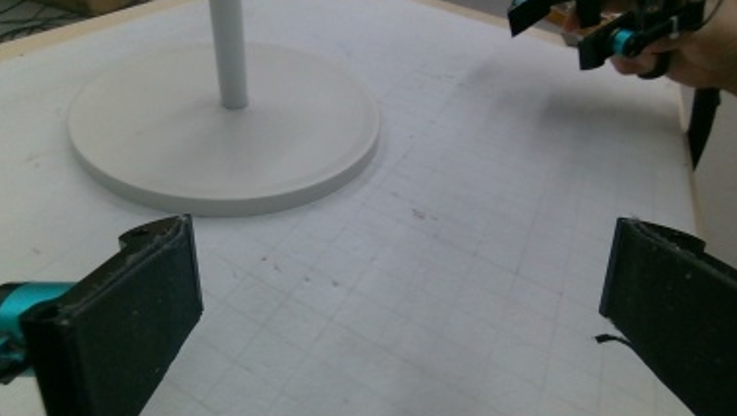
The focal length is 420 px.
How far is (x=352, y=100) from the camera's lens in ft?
1.091

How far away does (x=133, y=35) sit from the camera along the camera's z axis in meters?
0.391

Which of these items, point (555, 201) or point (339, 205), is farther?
point (555, 201)

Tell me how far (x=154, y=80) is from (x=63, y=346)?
1.003 feet

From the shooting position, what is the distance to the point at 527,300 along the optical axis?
0.721ft

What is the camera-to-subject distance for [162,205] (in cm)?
22.7

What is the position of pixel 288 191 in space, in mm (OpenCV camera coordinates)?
(-46, -9, 239)

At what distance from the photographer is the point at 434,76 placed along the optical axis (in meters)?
0.416

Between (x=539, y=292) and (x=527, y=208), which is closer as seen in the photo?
(x=539, y=292)

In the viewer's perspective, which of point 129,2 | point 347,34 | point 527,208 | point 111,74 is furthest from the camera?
point 129,2

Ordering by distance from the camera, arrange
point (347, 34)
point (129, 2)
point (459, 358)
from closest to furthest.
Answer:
point (459, 358), point (347, 34), point (129, 2)

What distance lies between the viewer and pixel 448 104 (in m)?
0.375

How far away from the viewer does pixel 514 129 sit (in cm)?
35.6

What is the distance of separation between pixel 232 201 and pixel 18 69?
0.236 m

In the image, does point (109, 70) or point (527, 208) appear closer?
point (527, 208)

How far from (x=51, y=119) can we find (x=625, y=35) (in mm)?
397

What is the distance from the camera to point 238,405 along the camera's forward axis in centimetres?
15.8

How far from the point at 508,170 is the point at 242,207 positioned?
0.191m

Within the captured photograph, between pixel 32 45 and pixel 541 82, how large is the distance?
1.589 feet

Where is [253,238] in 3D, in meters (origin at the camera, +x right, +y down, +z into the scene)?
(-0.062, 0.016, 0.224)

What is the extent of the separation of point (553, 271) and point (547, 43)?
411 mm

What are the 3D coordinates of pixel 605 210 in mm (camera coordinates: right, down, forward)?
(160, 2, 288)

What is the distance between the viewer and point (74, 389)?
0.055m
